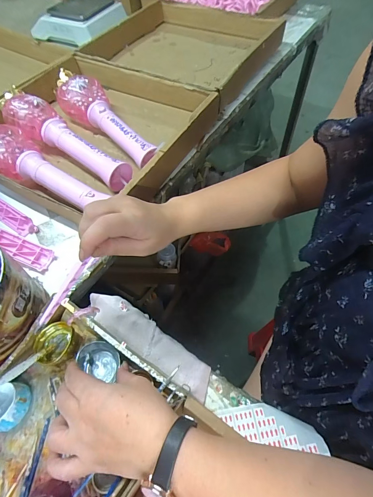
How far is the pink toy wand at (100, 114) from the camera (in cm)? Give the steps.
Opposite edges: (59, 69), (150, 160)
Real size ≈ 24.1 cm
Size in the image = sqrt((150 - 59)^2 + (160 - 69)^2) = 129 px
Focal length ≈ 290 px
Distance from the camera = focal length * real size / size in the image = 290 * 24.1 / 129 = 54.2 cm
